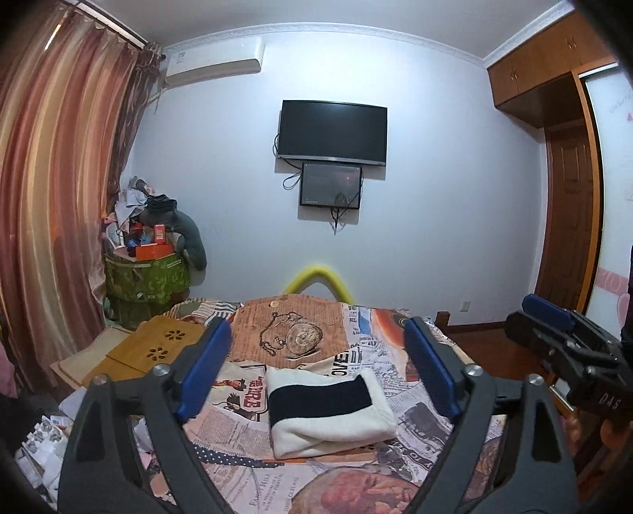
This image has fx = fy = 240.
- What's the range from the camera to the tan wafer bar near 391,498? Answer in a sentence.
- This image doesn't seem to have a tan wafer bar in it.
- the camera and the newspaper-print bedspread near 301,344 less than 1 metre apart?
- Yep.
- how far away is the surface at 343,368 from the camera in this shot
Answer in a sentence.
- Seen from the camera, the surface at 343,368 lies at a depth of 0.61 metres.
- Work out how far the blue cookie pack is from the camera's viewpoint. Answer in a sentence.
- There isn't a blue cookie pack in this view.
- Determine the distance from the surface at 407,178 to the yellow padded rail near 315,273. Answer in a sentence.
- The vector from the surface at 407,178 to the yellow padded rail near 315,273 has a length of 0.93 metres.
